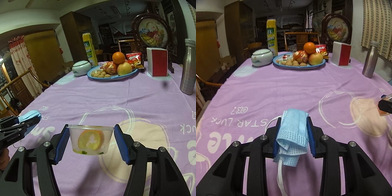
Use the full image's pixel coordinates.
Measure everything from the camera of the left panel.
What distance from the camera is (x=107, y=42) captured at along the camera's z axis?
447.3 cm

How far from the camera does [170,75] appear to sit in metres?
0.374

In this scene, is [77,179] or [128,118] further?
[128,118]

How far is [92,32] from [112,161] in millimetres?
3546

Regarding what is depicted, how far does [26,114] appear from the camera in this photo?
17.8 centimetres

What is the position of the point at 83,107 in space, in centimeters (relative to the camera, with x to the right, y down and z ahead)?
(-5.0, 3.2, 31.2)

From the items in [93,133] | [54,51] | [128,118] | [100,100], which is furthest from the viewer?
[54,51]

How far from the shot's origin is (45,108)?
0.359 meters

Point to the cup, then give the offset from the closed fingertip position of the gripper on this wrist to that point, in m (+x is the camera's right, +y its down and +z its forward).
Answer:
(91, 139), offset (0.000, 0.003, -0.033)

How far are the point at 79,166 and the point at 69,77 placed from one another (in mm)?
615

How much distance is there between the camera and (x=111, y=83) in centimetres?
41.3

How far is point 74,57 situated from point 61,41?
24.67 inches

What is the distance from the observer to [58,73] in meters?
2.280

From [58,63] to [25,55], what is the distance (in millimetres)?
1033

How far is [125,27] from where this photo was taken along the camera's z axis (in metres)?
3.623

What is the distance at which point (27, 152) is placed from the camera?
0.055m

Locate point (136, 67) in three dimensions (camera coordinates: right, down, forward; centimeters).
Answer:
(21.2, -16.8, 45.6)

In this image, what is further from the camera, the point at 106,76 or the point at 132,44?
the point at 132,44
